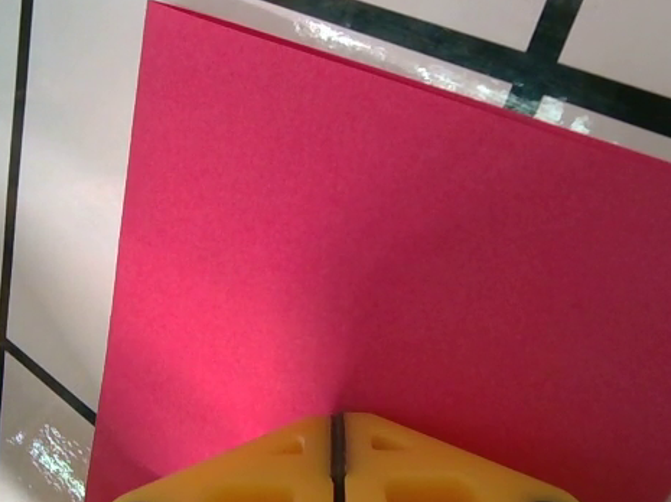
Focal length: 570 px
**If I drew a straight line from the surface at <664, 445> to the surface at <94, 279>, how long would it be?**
Approximately 106 millimeters.

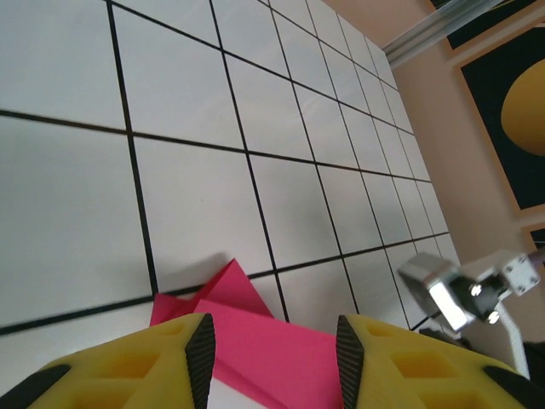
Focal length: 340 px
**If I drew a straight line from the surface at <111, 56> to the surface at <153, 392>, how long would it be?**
Approximately 219 millimeters.

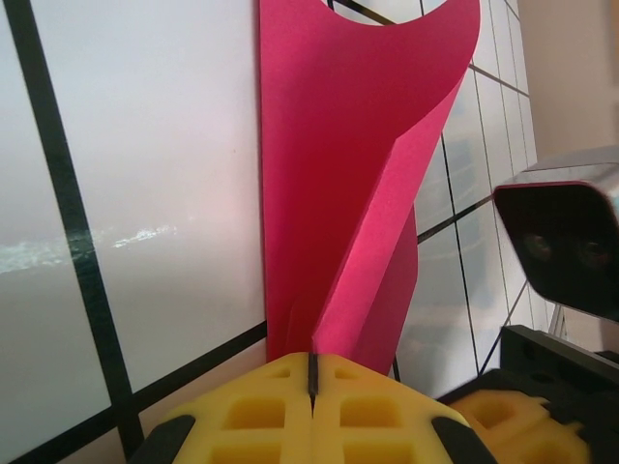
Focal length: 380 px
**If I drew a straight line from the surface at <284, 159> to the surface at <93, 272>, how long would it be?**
Approximately 56 millimeters.

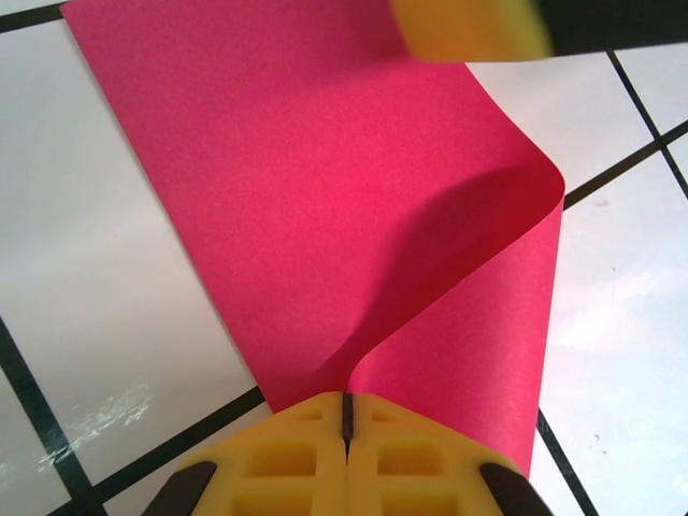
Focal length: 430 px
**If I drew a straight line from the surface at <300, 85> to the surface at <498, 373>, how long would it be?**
Approximately 89 millimeters.

